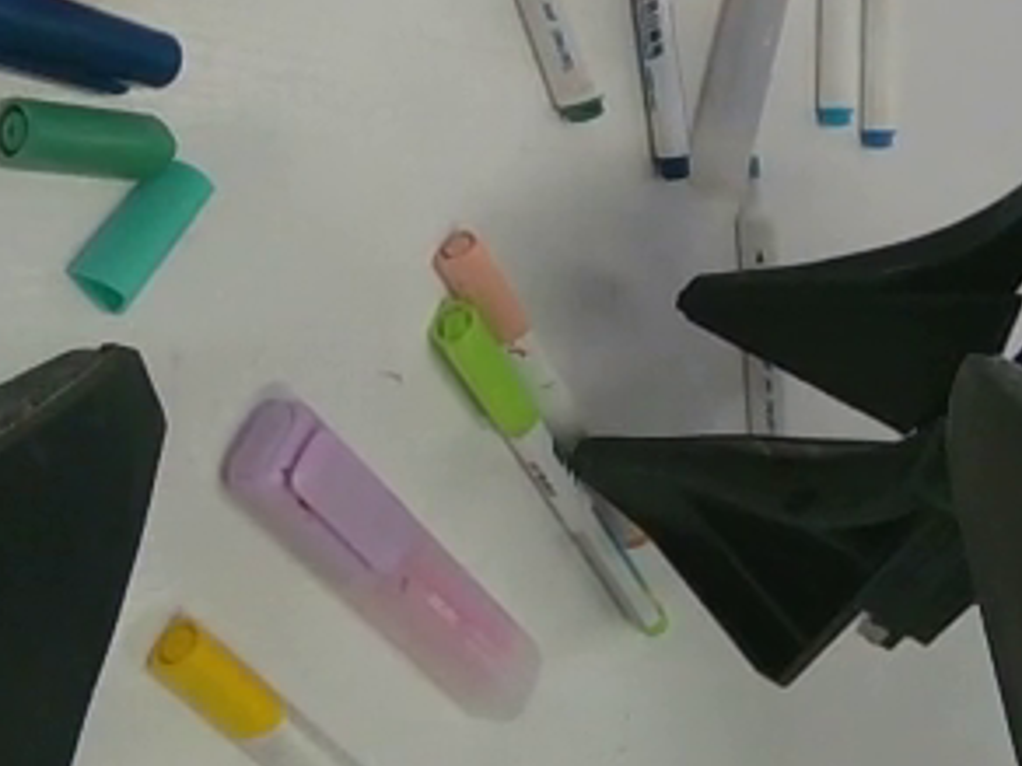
Q: If the green-capped pen @ <484, 369> slid into the yellow-capped pen @ <190, 659>, which way would the yellow-capped pen @ <190, 659> get knocked from the camera's view, left or right?
(A) right
(B) left
A: B
Q: Rotate the picture 90 degrees clockwise. Does the green-capped pen @ <484, 369> end up below or above the yellow-capped pen @ <190, 659>?
(A) above
(B) below
A: B
Q: To shove the blue cap @ <26, 29> toward the middle of the image, which side of it do you press on, right or left?
(A) right
(B) left
A: B
Q: Which vertical rule-of-thirds line is the blue cap @ <26, 29> farther from: right or left?
(A) right
(B) left
A: A
